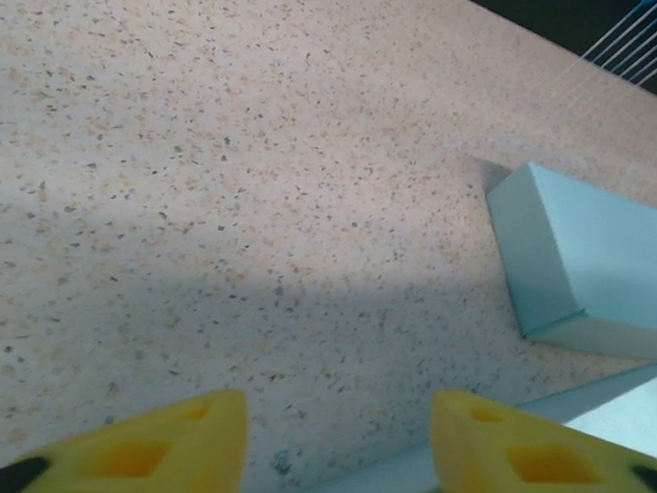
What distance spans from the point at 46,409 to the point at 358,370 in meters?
0.122

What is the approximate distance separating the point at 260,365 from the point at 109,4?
205 millimetres

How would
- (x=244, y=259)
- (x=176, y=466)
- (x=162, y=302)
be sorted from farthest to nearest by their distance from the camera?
(x=244, y=259) → (x=162, y=302) → (x=176, y=466)

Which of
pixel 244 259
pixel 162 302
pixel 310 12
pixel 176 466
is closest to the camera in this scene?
pixel 176 466

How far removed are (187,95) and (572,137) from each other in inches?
14.15

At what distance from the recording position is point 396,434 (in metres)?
0.204

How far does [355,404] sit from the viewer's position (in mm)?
202

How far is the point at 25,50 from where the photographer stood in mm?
207

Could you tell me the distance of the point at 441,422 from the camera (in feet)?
0.284

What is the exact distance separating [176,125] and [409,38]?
0.760 ft

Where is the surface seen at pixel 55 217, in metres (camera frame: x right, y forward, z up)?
(-0.107, 0.179, 0.011)

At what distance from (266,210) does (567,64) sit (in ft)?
1.489

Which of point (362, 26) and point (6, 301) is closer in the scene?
point (6, 301)

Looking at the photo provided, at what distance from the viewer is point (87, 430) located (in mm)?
153

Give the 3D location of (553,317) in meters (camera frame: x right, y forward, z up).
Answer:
(0.124, 0.253, -0.039)

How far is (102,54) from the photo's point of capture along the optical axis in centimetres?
22.6

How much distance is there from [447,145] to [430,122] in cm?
2.1

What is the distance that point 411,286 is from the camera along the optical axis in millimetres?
249

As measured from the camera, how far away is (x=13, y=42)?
206 mm

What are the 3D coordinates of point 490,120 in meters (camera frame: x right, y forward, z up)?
(0.131, 0.373, 0.102)

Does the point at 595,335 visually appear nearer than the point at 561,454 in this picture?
No

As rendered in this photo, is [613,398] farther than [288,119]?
No

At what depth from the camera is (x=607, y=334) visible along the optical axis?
0.875 ft
